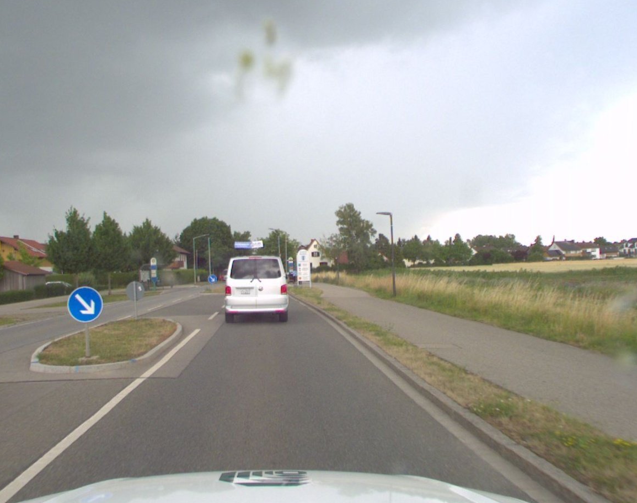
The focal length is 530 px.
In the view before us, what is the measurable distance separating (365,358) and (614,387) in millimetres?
3616

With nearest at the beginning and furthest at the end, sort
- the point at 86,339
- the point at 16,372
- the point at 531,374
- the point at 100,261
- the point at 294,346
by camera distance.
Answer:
the point at 531,374, the point at 16,372, the point at 294,346, the point at 86,339, the point at 100,261

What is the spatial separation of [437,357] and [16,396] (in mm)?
6238

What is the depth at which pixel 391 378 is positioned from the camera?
24.3 feet

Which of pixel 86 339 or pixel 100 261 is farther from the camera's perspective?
pixel 100 261

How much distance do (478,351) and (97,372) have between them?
6465 mm

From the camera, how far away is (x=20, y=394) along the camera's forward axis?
6.48 meters

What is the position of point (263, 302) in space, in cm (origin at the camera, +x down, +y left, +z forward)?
(143, 162, 1487)

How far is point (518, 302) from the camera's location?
15316mm

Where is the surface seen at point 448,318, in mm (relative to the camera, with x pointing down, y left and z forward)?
(1958, -3723, 16292)

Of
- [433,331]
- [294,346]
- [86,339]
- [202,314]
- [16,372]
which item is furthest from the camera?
[202,314]

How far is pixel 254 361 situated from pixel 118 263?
120ft

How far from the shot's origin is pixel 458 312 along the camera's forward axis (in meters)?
17.2

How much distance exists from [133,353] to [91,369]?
129cm

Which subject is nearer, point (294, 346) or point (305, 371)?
point (305, 371)

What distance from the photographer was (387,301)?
24.6 meters

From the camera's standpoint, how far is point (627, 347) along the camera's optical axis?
9.61 metres

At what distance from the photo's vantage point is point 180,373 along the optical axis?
7.80 m

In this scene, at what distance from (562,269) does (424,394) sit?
68924 mm

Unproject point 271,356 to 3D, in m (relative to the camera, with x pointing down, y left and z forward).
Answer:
(1.85, 0.87, 9.37)

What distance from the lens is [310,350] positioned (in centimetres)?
1015

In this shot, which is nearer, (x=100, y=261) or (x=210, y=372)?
(x=210, y=372)

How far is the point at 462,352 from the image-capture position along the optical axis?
31.2ft
